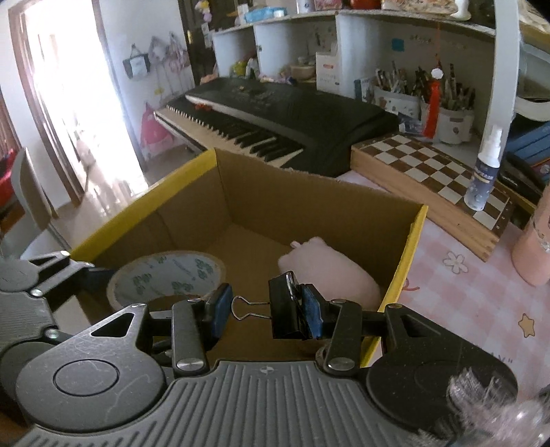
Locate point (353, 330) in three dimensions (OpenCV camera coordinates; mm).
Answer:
(27, 31, 71)

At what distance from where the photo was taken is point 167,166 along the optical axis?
7.082 ft

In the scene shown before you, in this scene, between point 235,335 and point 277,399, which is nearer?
point 277,399

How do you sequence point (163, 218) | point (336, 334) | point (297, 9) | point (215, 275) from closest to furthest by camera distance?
point (336, 334) < point (215, 275) < point (163, 218) < point (297, 9)

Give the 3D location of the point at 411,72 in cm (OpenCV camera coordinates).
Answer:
(40.7, -43.7, 53.2)

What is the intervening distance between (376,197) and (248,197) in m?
0.151

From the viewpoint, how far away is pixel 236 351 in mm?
222

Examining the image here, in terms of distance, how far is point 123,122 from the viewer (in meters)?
1.895

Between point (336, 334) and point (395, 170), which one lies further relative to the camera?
point (395, 170)

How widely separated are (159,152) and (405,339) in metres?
2.485

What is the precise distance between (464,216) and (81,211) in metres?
2.512

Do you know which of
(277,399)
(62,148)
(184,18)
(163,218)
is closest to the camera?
(277,399)

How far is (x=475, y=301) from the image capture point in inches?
8.34

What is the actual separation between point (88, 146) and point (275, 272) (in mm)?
3162

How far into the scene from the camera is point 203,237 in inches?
12.51

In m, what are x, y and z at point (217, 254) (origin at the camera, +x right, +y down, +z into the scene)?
(-0.061, 0.033, 0.317)

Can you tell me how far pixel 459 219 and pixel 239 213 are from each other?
0.957 ft

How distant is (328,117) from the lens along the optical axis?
487 millimetres

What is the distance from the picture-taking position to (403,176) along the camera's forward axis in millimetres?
328

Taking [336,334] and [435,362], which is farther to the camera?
[336,334]

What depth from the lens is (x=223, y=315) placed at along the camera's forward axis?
0.107 meters

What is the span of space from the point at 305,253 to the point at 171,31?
2362 millimetres

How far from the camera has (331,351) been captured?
6.2 cm
